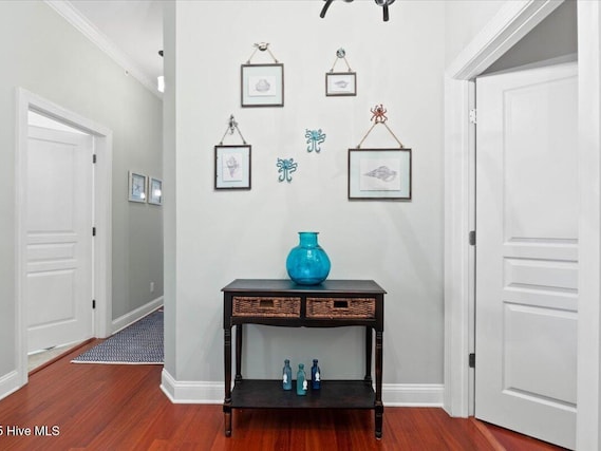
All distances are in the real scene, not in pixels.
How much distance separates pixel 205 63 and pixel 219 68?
93 millimetres

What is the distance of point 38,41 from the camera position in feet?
8.83

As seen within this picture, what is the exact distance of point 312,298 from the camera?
76.7 inches

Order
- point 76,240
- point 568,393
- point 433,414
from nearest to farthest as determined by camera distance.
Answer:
point 568,393 → point 433,414 → point 76,240

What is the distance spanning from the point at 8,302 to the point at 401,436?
2631 millimetres

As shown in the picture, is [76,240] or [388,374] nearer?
[388,374]

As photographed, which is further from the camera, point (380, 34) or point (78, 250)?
point (78, 250)

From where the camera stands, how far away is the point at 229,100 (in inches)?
92.0

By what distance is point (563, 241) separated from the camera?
1.83 meters

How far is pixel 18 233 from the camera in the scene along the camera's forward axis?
2.51m

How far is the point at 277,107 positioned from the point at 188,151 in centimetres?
64

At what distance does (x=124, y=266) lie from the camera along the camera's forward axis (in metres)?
3.91

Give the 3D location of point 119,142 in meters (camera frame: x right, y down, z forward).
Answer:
(-1.91, -0.88, 3.84)

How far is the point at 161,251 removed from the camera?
4807 mm

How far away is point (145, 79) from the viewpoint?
4327mm

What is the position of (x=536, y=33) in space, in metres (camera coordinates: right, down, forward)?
(1.28, -1.04, 1.96)

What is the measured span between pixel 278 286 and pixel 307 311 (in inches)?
9.0

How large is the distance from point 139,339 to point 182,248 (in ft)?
5.59

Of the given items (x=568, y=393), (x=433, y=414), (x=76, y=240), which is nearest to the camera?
(x=568, y=393)

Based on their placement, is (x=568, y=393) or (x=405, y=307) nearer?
(x=568, y=393)

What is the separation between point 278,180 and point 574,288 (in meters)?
1.70

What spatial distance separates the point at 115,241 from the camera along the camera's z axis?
3.76 metres

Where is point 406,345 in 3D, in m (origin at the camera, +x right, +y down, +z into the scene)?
(0.67, 0.77, 2.31)
